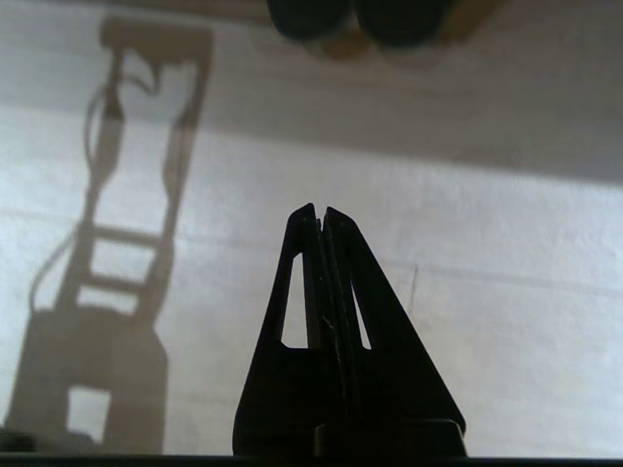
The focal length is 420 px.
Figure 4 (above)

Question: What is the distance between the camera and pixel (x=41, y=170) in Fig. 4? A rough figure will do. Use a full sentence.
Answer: The estimated depth of pixel (x=41, y=170) in Fig. 4 from the camera is 469 mm.

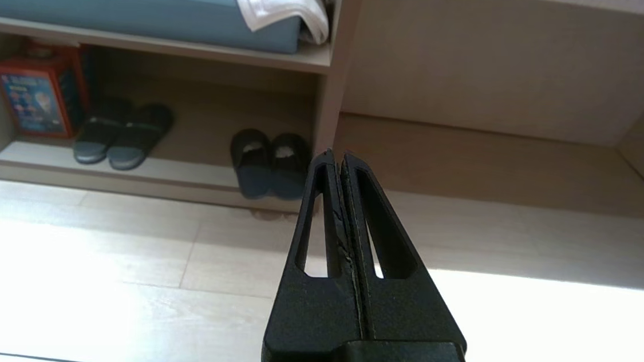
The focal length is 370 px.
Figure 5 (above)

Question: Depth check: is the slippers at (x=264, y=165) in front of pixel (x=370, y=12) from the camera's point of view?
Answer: yes

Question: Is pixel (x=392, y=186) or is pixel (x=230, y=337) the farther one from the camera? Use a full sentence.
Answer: Ranking pixel (x=392, y=186) and pixel (x=230, y=337) by depth, the farther comes out as pixel (x=392, y=186).

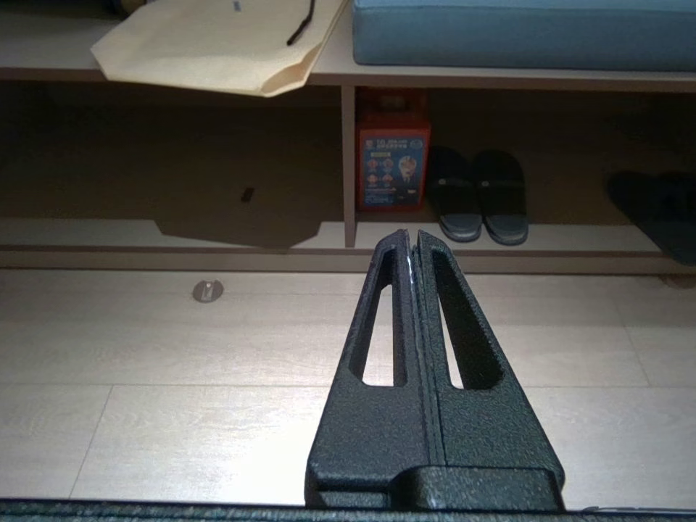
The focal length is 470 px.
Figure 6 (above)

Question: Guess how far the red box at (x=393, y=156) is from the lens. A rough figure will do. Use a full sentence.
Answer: From the viewpoint of this photo, the red box at (x=393, y=156) is 886 mm away.

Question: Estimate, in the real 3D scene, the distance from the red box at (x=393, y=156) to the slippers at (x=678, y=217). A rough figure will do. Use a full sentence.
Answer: The 3D distance between the red box at (x=393, y=156) and the slippers at (x=678, y=217) comes to 597 mm.

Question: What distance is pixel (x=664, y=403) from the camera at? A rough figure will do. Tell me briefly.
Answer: Pixel (x=664, y=403) sits 769 mm from the camera.

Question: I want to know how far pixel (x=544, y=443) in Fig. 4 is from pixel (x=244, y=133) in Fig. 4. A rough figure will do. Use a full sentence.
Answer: The Euclidean distance from pixel (x=544, y=443) in Fig. 4 to pixel (x=244, y=133) in Fig. 4 measures 518 mm.

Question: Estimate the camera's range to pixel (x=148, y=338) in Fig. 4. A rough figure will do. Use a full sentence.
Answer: Looking through the camera, pixel (x=148, y=338) in Fig. 4 is about 492 mm away.

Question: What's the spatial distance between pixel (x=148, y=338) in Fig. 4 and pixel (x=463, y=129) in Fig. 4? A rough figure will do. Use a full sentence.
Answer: The segment joining pixel (x=148, y=338) in Fig. 4 and pixel (x=463, y=129) in Fig. 4 has a length of 441 mm.

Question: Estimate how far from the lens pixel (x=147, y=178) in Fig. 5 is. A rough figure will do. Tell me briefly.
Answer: The scene depth at pixel (x=147, y=178) in Fig. 5 is 909 mm.

